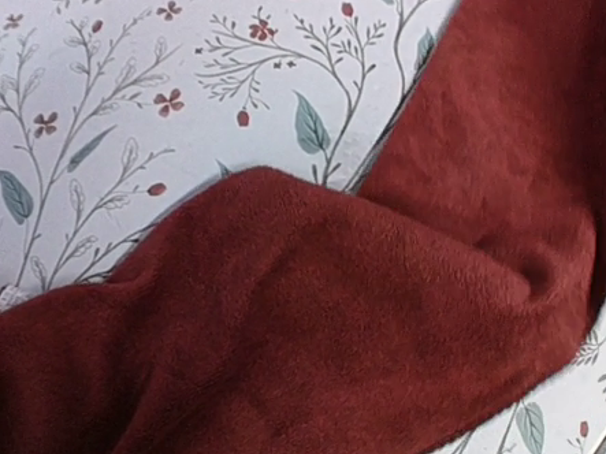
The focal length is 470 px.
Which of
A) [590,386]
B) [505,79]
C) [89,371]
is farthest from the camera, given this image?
[505,79]

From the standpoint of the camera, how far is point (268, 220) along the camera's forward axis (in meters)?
0.178

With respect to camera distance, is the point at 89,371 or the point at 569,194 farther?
the point at 569,194

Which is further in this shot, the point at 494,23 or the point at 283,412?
the point at 494,23

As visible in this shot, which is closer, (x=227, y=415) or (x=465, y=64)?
(x=227, y=415)

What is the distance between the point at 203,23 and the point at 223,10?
0.013m

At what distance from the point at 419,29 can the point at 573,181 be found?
4.37 inches

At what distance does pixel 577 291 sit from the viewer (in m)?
0.186

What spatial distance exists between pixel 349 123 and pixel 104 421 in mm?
163

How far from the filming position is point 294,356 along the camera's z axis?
0.173m

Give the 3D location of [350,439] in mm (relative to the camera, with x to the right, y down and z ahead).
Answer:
(18, 84, 170)

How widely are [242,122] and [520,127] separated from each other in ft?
0.438

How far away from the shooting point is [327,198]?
17.8 centimetres

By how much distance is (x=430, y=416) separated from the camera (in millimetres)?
175

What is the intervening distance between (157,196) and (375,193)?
0.093 metres

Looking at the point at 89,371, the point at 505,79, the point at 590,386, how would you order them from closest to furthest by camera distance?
1. the point at 89,371
2. the point at 590,386
3. the point at 505,79

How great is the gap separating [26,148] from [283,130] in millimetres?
123

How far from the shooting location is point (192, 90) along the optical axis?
0.206 metres

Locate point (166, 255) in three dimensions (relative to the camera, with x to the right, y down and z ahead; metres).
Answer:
(-0.053, 0.010, 0.176)

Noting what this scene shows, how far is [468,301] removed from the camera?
0.175 metres

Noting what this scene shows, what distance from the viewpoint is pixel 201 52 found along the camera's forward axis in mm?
211

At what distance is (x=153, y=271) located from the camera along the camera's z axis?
0.568ft

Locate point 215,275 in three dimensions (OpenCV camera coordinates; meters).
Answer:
(-0.033, 0.018, 0.175)
